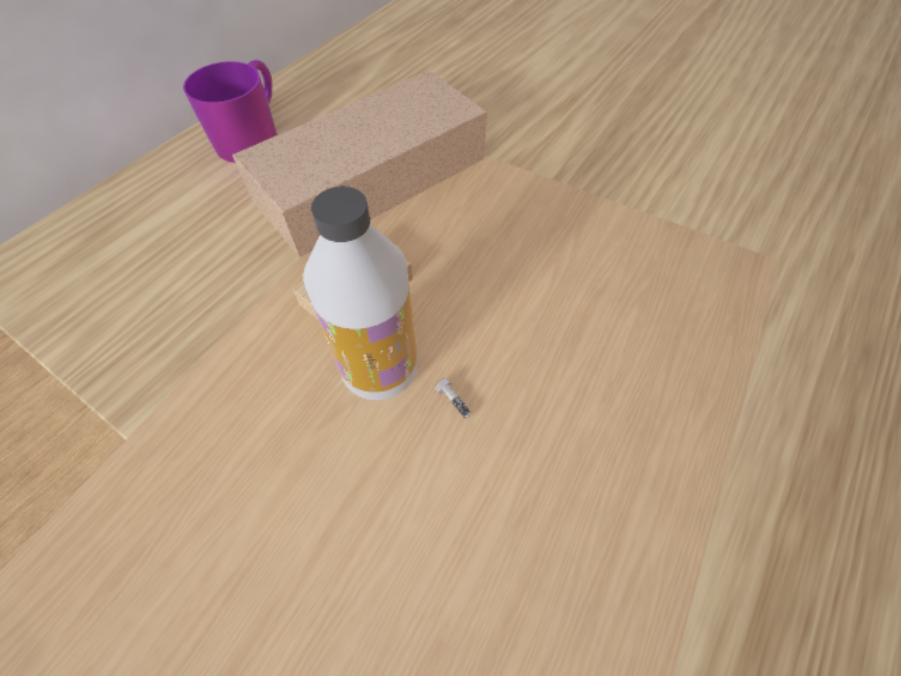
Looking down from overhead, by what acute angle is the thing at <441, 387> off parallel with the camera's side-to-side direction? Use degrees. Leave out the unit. 53
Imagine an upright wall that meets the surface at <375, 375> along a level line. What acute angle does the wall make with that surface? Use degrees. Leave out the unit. 0
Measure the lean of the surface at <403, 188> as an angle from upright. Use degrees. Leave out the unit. 0
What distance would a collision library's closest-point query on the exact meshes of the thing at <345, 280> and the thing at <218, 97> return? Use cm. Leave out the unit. 27.8
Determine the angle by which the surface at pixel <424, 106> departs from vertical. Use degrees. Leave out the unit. 90
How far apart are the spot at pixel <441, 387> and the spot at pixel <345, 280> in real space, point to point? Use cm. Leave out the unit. 14.1
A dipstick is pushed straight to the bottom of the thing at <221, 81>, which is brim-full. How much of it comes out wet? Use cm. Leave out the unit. 7.1
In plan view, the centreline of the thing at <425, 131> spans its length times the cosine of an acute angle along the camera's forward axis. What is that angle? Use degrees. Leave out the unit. 51
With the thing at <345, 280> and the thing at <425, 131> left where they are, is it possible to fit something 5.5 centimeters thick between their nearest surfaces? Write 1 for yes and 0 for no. 1
